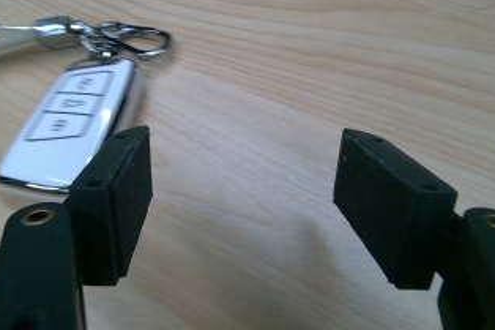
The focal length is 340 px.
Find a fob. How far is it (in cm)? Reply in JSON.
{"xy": [76, 120], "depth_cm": 13.1}
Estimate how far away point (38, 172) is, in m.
0.121
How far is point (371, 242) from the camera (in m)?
0.081
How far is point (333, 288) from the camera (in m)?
0.108
